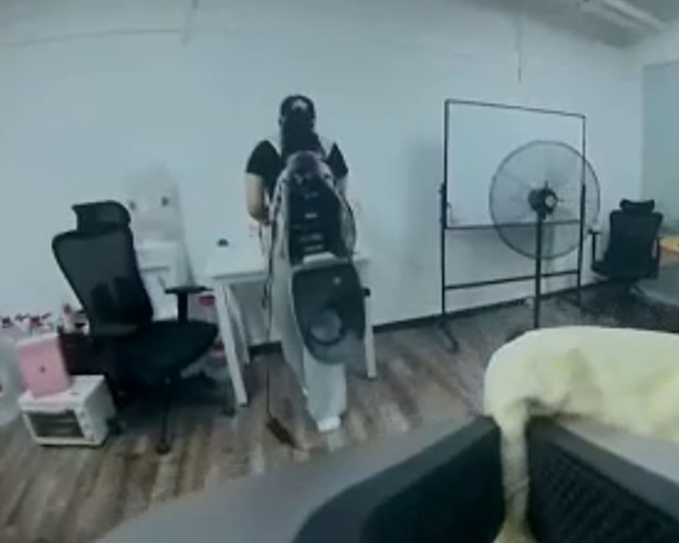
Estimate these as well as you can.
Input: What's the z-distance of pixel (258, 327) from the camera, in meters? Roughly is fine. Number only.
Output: 2.7
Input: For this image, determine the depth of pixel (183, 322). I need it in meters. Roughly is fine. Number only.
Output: 2.2
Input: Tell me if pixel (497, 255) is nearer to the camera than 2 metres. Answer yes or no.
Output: no
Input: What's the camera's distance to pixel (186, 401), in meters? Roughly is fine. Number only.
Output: 2.2
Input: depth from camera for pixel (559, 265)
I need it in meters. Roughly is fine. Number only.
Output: 2.7
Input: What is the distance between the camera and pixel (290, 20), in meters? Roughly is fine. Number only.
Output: 2.2
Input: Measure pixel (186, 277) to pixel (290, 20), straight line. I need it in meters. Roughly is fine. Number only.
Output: 1.7
